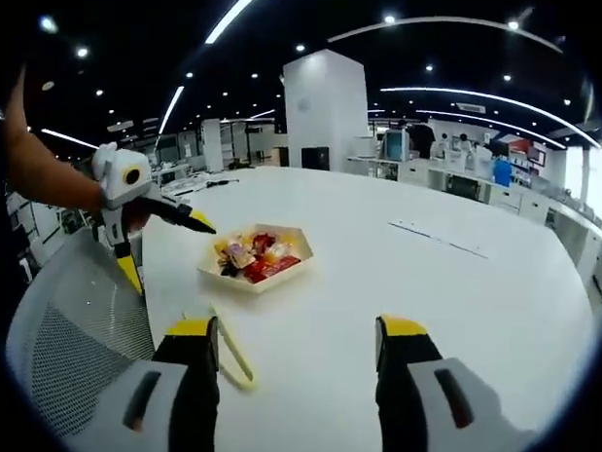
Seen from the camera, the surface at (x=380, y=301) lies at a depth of 10.5 in.
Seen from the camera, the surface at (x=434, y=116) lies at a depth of 184.9 in.
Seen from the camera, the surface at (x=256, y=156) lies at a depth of 219.1 in.
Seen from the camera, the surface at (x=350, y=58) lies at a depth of 102.3 in.
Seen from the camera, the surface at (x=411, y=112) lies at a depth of 189.1 in.
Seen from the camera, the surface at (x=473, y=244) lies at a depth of 14.9 in.
